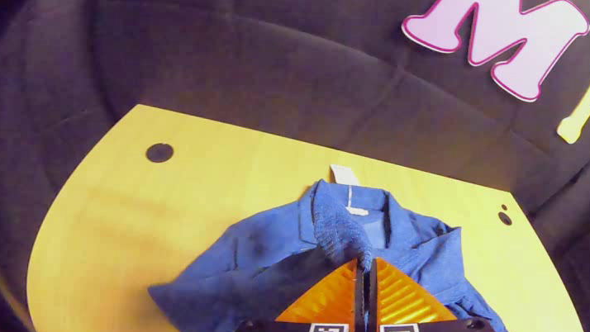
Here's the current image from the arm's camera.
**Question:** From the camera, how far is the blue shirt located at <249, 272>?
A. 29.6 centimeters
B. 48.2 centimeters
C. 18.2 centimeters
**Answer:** A

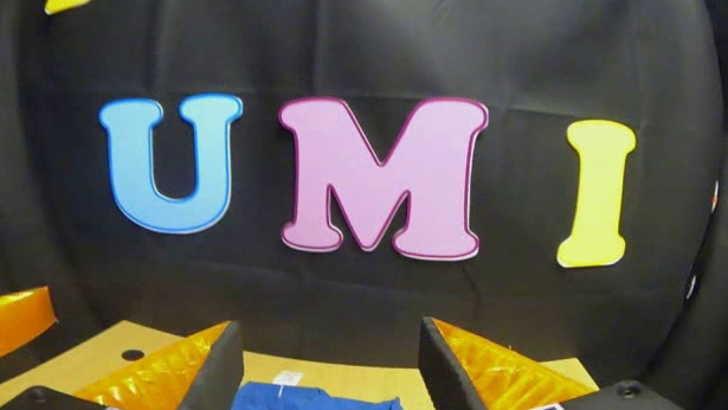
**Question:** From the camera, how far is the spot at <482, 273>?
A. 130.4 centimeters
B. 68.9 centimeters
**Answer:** B

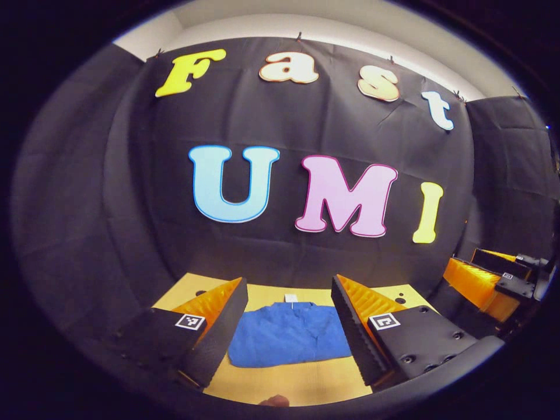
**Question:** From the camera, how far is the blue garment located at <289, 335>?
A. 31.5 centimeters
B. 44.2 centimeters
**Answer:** B

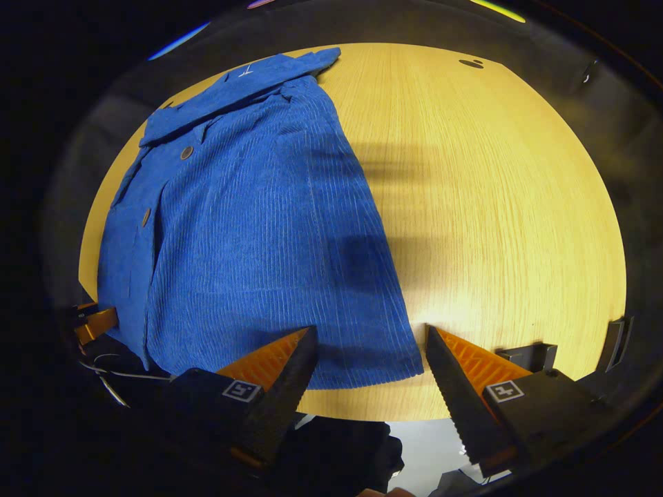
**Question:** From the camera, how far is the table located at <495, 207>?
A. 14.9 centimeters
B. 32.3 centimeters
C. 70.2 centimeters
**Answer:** A

